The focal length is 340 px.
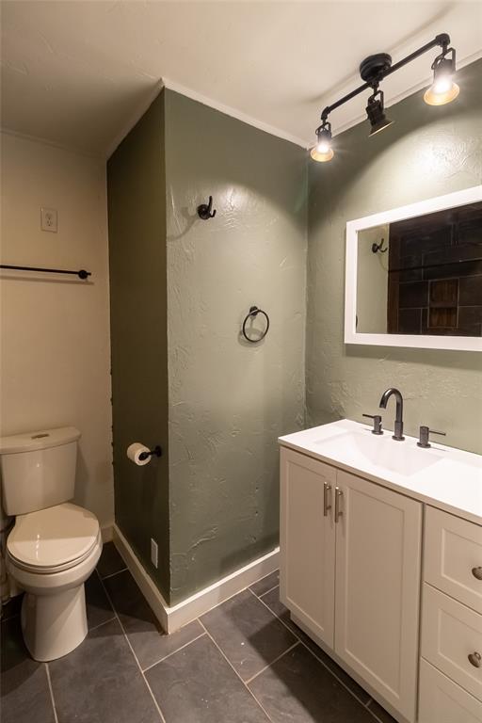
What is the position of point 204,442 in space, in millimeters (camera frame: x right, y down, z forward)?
(-168, 378, 1588)

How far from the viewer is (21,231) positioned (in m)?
1.74

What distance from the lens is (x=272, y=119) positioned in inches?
64.4

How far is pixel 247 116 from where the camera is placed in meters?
1.60

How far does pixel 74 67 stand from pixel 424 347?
1.76 m

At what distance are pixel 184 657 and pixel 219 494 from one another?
634mm

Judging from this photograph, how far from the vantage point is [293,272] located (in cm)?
189

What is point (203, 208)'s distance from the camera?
147 cm

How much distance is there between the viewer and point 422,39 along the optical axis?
118 centimetres

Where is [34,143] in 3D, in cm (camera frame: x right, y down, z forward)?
(-107, -112, 177)

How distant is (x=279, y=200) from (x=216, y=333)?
80 centimetres

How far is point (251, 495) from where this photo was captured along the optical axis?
1793mm

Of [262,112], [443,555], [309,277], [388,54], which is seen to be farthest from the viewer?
[309,277]

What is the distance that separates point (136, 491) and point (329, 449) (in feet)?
3.55

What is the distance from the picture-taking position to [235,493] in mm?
1724

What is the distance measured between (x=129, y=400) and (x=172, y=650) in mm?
1125

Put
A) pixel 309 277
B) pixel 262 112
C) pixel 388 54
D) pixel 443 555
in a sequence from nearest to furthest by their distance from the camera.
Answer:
pixel 443 555 < pixel 388 54 < pixel 262 112 < pixel 309 277

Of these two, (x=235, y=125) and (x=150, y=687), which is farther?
(x=235, y=125)

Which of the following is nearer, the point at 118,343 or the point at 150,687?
the point at 150,687

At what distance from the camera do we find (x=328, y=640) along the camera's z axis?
4.33 ft

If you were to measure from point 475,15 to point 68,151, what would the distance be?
1859mm

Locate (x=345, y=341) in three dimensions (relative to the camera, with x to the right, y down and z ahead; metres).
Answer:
(0.53, -0.10, 1.75)

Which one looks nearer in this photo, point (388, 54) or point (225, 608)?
point (388, 54)
